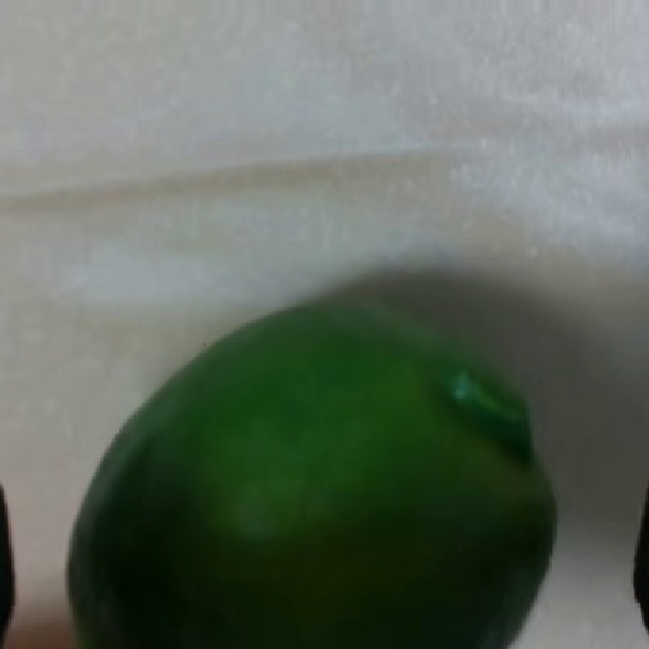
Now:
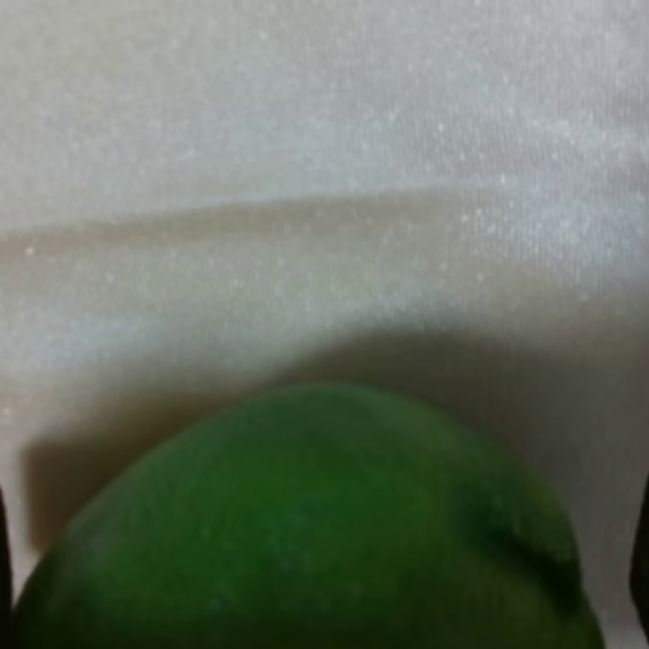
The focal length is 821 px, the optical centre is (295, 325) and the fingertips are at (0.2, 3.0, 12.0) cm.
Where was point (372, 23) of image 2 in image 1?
[378, 17]
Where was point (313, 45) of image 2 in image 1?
[331, 35]
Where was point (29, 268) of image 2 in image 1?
[103, 215]
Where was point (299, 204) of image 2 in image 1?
[320, 163]
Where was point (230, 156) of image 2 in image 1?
[265, 124]
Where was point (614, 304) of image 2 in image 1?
[577, 247]
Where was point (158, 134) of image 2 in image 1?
[208, 106]
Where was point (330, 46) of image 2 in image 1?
[345, 36]
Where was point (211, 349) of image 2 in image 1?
[247, 284]
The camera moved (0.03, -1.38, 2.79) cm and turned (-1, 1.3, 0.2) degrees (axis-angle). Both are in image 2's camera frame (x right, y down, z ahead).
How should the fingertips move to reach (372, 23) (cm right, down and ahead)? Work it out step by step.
Match in image 1: (378, 17)
Lens distortion: small, but the point shifts too little to triangulate reliably
Depth by eye ≈ 10.9 cm
Right of the camera = (x - centre x) * depth / focal length = (372 - 295) * 10.9 / 821 = 1.0 cm
Down from the camera = (y - centre y) * depth / focal length = (23 - 325) * 10.9 / 821 = -4.0 cm
From the fingertips = (right, down, depth) - fingertips = (1.0, -4.0, 10.9) - (0.2, 3.0, 12.0) = (0.8, -7.0, -1.1) cm
Is that point where the fingertips would close? no
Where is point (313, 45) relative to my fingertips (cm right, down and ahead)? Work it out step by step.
Match in image 1: (331, 35)
Lens distortion: small, but the point shifts too little to triangulate reliably
Depth by eye ≈ 11.0 cm
Right of the camera = (x - centre x) * depth / focal length = (313 - 295) * 11.0 / 821 = 0.2 cm
Down from the camera = (y - centre y) * depth / focal length = (45 - 325) * 11.0 / 821 = -3.8 cm
From the fingertips = (right, down, depth) - fingertips = (0.2, -3.8, 11.0) - (0.2, 3.0, 12.0) = (0.0, -6.8, -1.0) cm
Is that point where the fingertips would close? no
